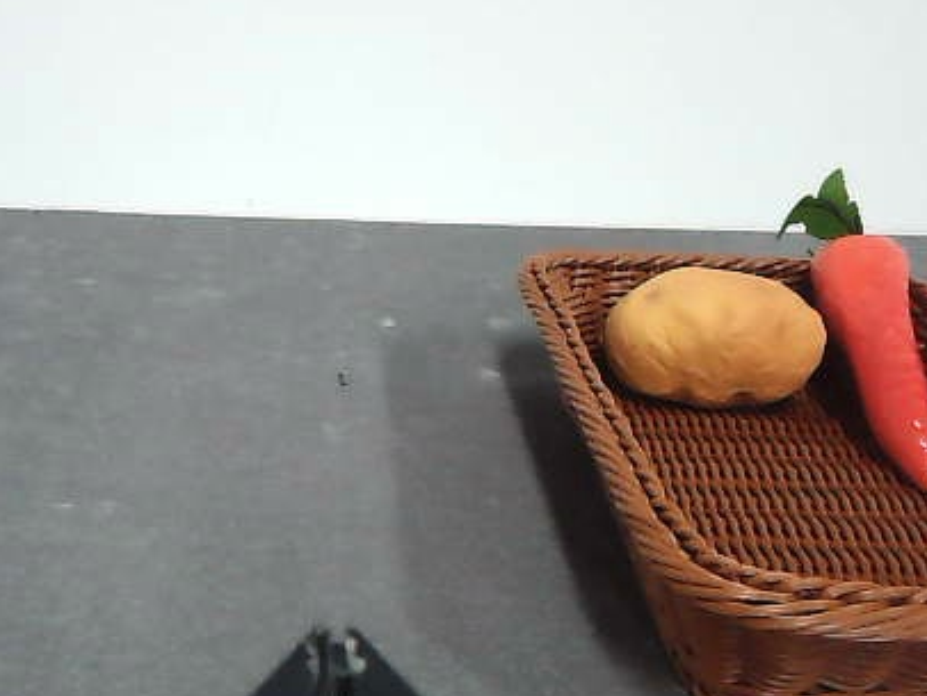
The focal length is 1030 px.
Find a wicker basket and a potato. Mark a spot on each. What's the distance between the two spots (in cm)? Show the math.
Wicker basket: pixel (816, 589), depth ≈ 26.7 cm
Potato: pixel (706, 338), depth ≈ 44.6 cm
Difference across the image ≈ 9.2 cm
Depth difference = 44.6 - 26.7 = 17.9 cm
Straight-line distance = √(difference across the image² + depth difference²) = √(9.2² + 17.9²) = 20.1 cm
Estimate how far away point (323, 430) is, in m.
0.470
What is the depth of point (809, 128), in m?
0.748
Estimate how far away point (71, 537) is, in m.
0.387
